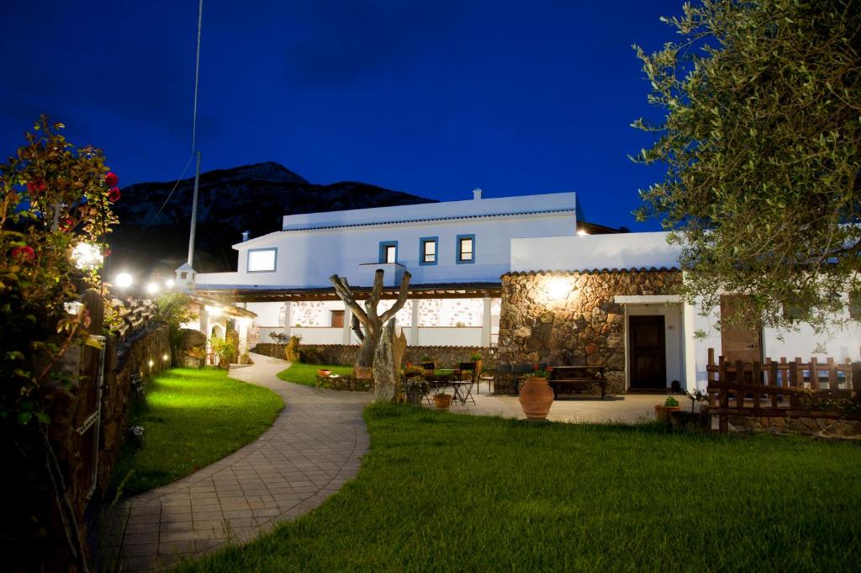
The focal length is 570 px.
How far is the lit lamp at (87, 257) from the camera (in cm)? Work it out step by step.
Edges: (71, 256), (104, 255)
True span ≈ 29.9 cm
Apparent span = √((104 - 71)² + (256 - 255)²) = 33 px
Depth = focal length × true span / apparent span = 570 × 29.9 / 33 = 516.5 cm
